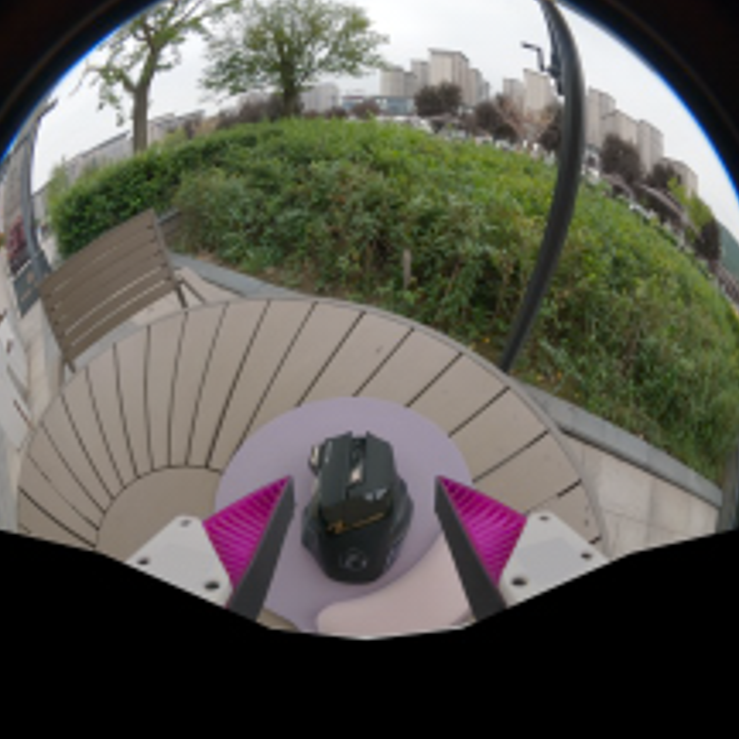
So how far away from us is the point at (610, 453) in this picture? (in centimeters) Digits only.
108.5
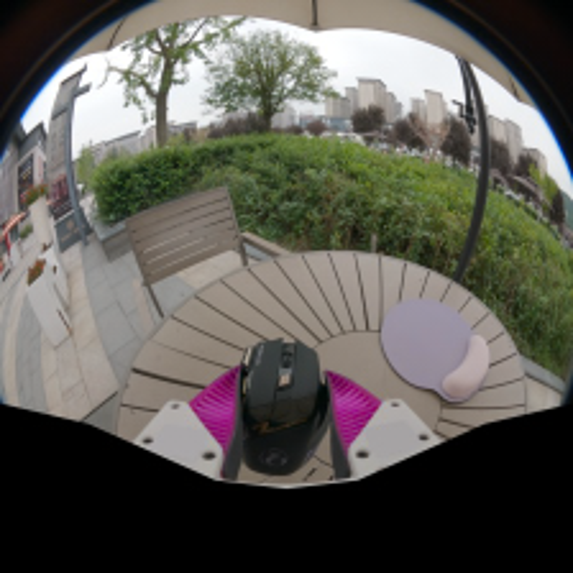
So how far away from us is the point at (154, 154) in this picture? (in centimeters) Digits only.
230.3
